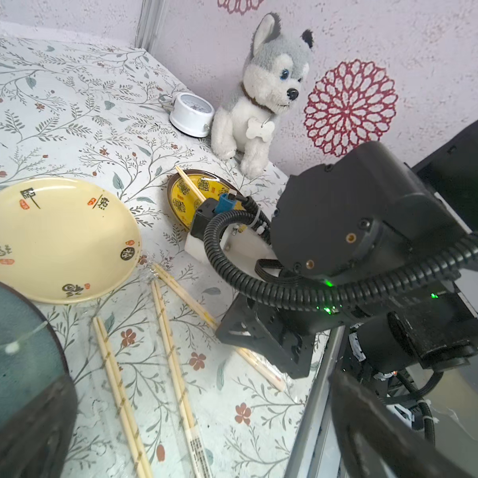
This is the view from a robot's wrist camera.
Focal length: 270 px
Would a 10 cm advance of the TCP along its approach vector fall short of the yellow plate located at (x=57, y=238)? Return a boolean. True
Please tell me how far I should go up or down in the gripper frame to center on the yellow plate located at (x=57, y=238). Down by 3.8 cm
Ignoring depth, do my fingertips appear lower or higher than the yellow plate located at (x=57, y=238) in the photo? Lower
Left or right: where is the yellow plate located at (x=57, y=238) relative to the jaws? left
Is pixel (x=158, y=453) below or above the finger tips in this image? Below
